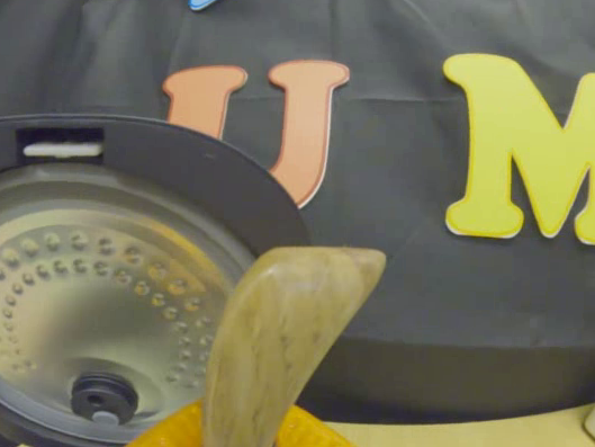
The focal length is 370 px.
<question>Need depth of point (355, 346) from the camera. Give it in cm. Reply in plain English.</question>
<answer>It's about 53.3 centimeters away.</answer>
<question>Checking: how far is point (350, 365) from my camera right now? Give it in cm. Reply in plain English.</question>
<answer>Roughly 53.7 centimeters.</answer>
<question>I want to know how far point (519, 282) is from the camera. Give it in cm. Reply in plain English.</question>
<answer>47.4 centimeters or so.</answer>
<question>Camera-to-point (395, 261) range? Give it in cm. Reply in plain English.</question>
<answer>About 52.6 centimeters.</answer>
